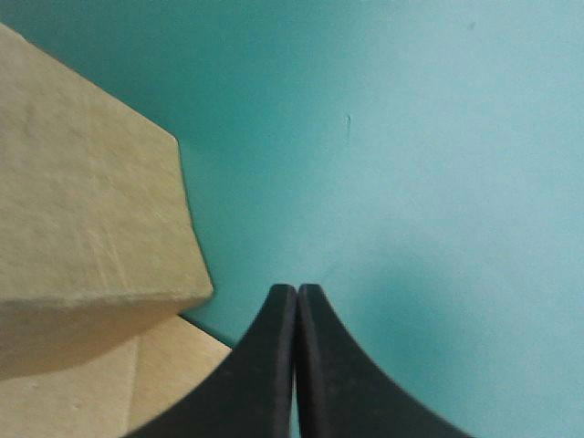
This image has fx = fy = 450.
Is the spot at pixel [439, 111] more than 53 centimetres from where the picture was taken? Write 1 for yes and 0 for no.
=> 0
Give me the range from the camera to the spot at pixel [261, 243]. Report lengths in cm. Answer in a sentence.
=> The spot at pixel [261, 243] appears at a camera distance of 27.5 centimetres.
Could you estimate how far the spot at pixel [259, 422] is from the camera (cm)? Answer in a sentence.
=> Along the camera's viewing axis, the spot at pixel [259, 422] is 6.2 centimetres out.
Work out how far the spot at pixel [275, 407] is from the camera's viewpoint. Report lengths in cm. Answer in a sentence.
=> The range from the camera to the spot at pixel [275, 407] is 6.6 centimetres.
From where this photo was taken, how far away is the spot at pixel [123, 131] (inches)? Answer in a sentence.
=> The spot at pixel [123, 131] sits 9.4 inches from the camera.
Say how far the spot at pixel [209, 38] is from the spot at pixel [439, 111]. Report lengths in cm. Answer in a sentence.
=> The distance from the spot at pixel [209, 38] to the spot at pixel [439, 111] is 15.5 centimetres.
